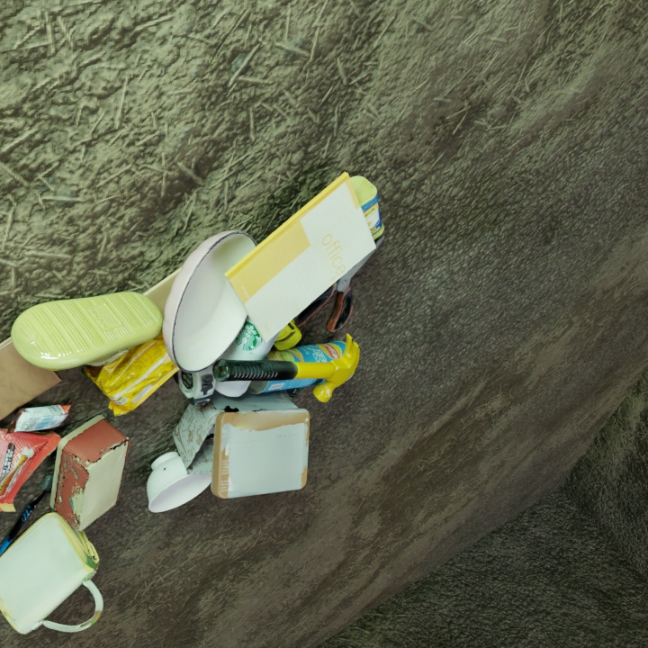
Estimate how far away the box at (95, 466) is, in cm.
119.4
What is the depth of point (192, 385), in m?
1.18
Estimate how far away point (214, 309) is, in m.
1.03
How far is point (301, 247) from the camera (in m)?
1.08
